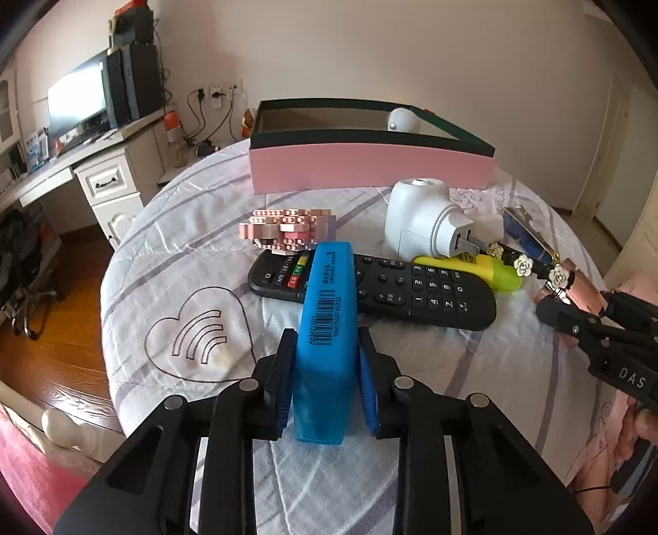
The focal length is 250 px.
**Is the blue case at (326, 324) or is the black remote at (378, 288) the farther one from the camera?**
the black remote

**Farther one, the spot at pixel (179, 210) or the spot at pixel (174, 155)?**
the spot at pixel (174, 155)

**Is the spot at pixel (482, 108) or the spot at pixel (292, 229) the nearer one?**
the spot at pixel (292, 229)

**Find the distance between the blue case at (326, 324) and the black remote at (378, 288).**
about 4.4 centimetres

**Compare the depth of the spot at pixel (325, 80) and the spot at pixel (364, 223). Which is farther?**
the spot at pixel (325, 80)

**What's the distance from my viewpoint to the spot at pixel (311, 450)?**
about 8.5 centimetres

**Judging from the image, how far is the spot at pixel (179, 210) from the spot at pixel (325, 80)?**
about 120.7 centimetres

